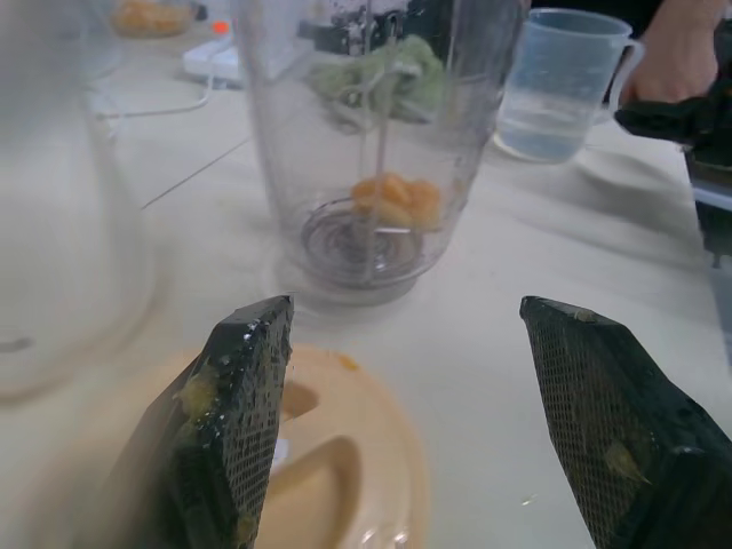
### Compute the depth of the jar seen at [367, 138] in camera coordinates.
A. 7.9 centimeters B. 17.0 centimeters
B

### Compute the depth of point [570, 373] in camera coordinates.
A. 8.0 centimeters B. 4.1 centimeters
A

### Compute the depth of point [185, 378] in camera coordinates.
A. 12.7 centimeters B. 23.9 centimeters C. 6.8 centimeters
C

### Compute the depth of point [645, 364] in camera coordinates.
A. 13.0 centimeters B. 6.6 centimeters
B

